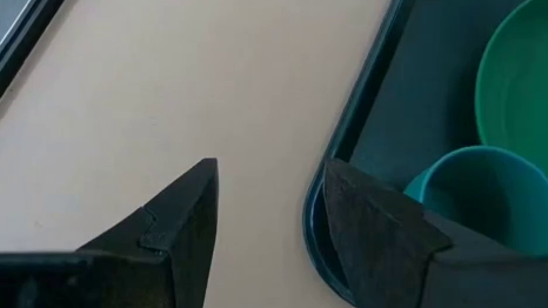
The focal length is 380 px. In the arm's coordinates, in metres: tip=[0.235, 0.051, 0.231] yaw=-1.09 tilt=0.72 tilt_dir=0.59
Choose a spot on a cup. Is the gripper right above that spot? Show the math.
Cup: pixel (483, 187)
Going straight down, the gripper lands at: (276, 228)
Offset right in the picture ≈ 0.153 m
Offset up in the picture ≈ 0.023 m
Picture right, in the arm's axes = (cos(yaw), sin(yaw)) = (cos(-1.09), sin(-1.09)) = (0.462, -0.887)
Picture up, in the arm's axes = (-sin(yaw), cos(yaw)) = (0.887, 0.462)
Move = offset right * picture right + offset up * picture up = 0.153 * (0.462, -0.887) + 0.023 * (0.887, 0.462) = (0.091, -0.125) m
Goal = tip + move = (0.235, 0.051) + (0.091, -0.125) = (0.326, -0.074) m
Length of the move = sqrt(0.091^2 + (-0.125)^2) = 0.155 m
Lined up (within 0.02 m)? 0.155 >= 0.02, so no
